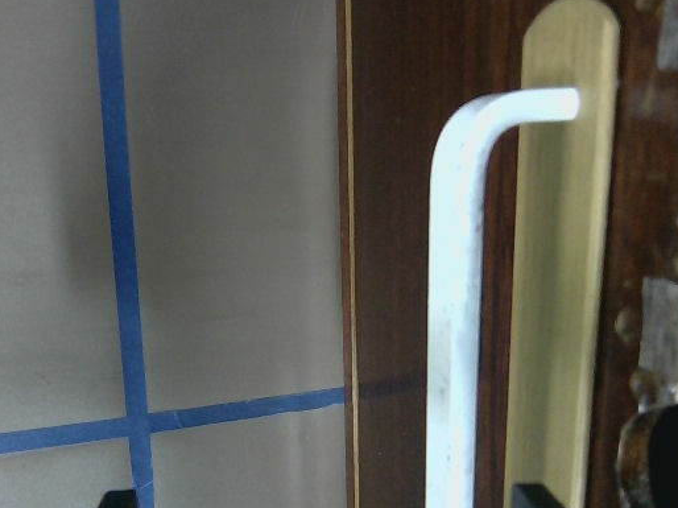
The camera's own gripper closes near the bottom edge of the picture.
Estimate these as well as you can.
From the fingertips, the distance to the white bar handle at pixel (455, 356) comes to 0.052 m.
